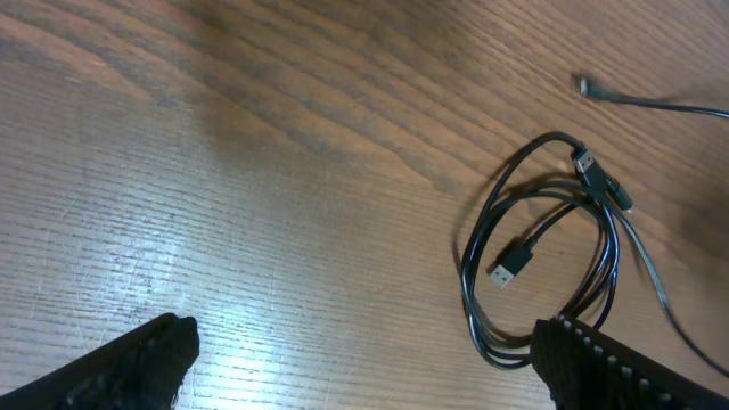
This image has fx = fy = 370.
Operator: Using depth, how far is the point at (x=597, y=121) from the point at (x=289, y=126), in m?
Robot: 0.220
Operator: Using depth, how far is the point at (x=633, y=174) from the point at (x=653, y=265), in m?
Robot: 0.096
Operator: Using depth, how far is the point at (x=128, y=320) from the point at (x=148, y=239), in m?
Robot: 0.046
